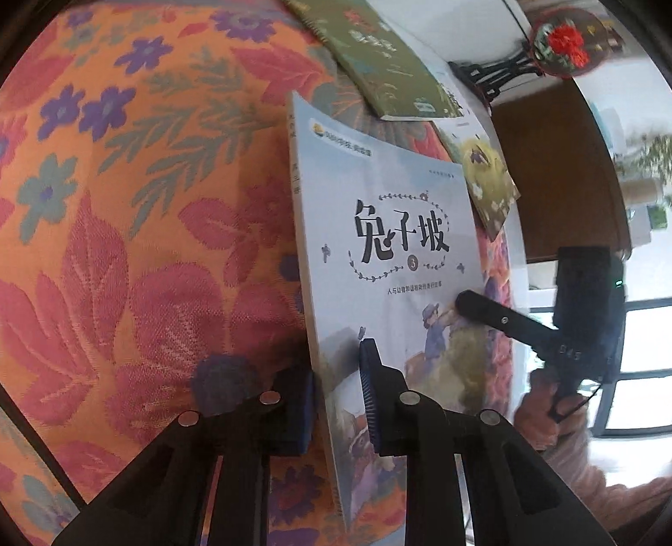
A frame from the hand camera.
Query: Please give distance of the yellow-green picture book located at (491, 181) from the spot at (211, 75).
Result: Best guess: 321 mm.
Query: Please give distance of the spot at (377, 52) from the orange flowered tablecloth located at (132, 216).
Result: Best guess: 253 mm.
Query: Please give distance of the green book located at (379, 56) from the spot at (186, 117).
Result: Best guess: 201 mm.
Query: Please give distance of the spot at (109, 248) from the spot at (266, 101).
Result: Best guess: 112 mm.
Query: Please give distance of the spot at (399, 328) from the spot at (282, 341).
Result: Best guess: 68 mm.
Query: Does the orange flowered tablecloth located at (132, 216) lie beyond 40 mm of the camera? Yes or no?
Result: Yes.
